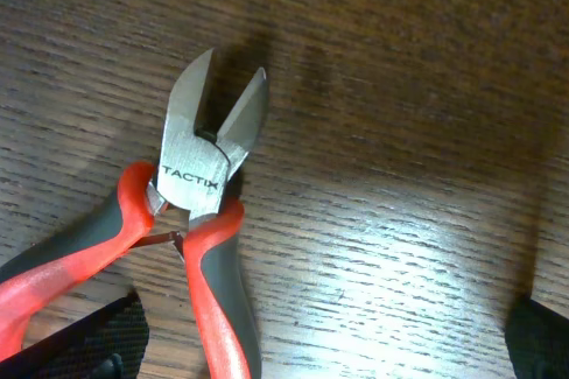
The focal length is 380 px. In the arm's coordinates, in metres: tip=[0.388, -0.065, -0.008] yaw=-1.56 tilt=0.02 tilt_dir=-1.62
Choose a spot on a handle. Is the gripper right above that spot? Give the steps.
Handle: pixel (220, 307)
Going straight down, the gripper lands at: (324, 311)
Gap right in the image ≈ -0.022 m
Gap up in the image ≈ 0.013 m
Image right, in the arm's axes = (cos(yaw), sin(yaw)) = (cos(-1.56), sin(-1.56)) = (0.011, -1.000)
Image up, in the arm's axes = (-sin(yaw), cos(yaw)) = (1.000, 0.011)
Move = gap right × image right + gap up × image up = -0.022 × (0.011, -1.000) + 0.013 × (1.000, 0.011) = (0.013, 0.022) m
Goal = tip + move = (0.388, -0.065) + (0.013, 0.022) = (0.401, -0.043) m
Length of the move = √(0.013² + 0.022²) = 0.026 m
Lined up (within 0.02 m)? 0.026 ≥ 0.02, so no
